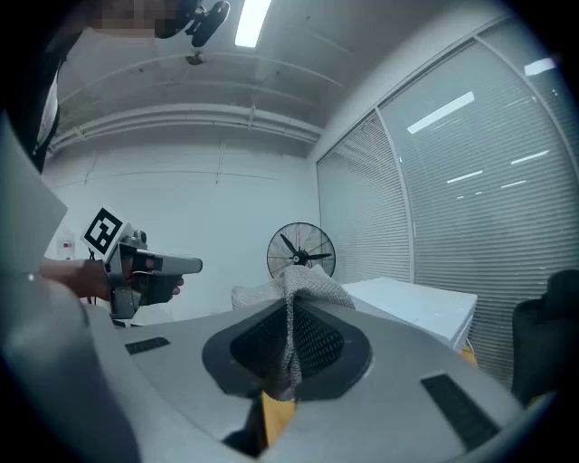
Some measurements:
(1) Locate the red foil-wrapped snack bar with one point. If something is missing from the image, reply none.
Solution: none
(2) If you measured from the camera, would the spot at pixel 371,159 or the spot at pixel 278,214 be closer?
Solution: It's the spot at pixel 371,159.
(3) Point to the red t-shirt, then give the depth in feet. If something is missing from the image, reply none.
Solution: none
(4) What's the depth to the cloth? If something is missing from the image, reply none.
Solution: Approximately 0.3 ft.
